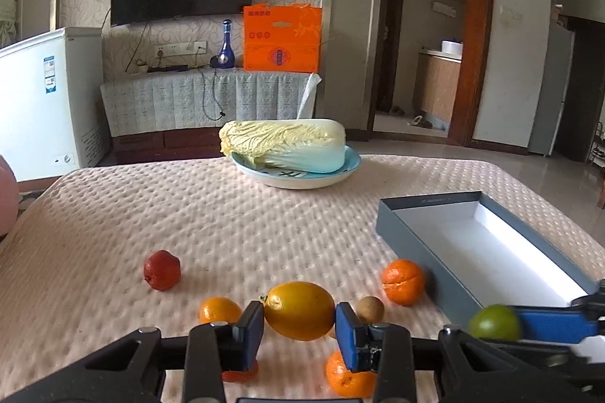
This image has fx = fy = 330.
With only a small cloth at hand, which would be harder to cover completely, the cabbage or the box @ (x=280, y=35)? the box
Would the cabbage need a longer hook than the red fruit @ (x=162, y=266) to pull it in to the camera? yes
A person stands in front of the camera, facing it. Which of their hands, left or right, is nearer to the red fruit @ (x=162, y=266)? right
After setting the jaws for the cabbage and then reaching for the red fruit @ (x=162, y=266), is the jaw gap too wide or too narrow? too wide
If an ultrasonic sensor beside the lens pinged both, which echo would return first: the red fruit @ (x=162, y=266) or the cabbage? the red fruit
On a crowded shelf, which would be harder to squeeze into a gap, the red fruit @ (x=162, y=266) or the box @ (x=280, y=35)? the box
